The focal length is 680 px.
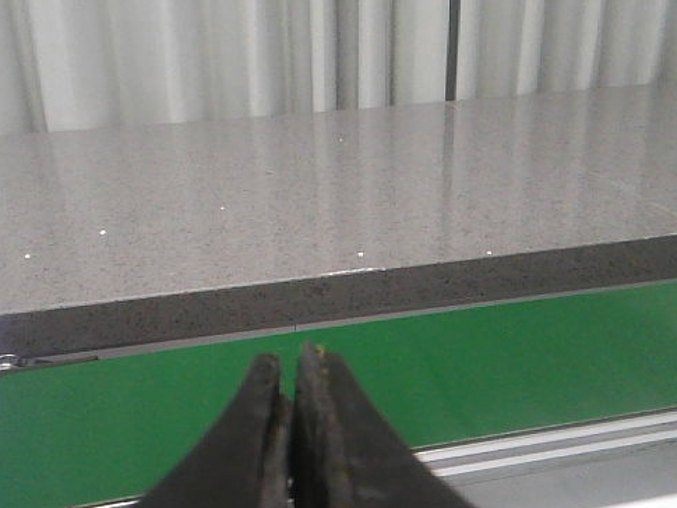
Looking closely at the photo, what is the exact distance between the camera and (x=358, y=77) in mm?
1197

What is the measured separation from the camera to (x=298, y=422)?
0.115m

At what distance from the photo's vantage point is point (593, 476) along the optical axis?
483mm

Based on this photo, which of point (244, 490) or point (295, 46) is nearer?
point (244, 490)

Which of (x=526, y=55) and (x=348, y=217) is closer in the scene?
(x=348, y=217)

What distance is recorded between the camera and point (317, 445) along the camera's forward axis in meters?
0.094

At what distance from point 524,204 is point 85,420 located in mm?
476

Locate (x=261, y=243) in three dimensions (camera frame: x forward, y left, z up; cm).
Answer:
(63.6, 7.2, 1.0)

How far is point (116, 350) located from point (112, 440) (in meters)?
0.144

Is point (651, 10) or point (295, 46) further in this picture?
point (651, 10)

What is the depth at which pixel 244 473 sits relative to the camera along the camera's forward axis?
0.077 meters

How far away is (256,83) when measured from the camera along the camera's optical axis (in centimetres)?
113.8

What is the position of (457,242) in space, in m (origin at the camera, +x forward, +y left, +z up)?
(0.623, -0.106, 0.011)

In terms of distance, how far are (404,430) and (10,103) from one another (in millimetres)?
914

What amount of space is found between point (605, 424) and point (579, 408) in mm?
17

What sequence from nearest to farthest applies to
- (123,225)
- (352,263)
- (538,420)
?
(538,420)
(352,263)
(123,225)

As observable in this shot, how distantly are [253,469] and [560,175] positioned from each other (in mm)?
784

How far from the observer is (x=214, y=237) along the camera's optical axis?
650mm

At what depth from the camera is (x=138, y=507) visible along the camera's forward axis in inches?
2.76

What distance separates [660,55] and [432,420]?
113.6cm

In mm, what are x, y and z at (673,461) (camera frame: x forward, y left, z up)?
(495, -232, -144)

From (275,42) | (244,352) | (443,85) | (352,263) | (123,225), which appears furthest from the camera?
(443,85)

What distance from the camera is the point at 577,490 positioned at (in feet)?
1.545
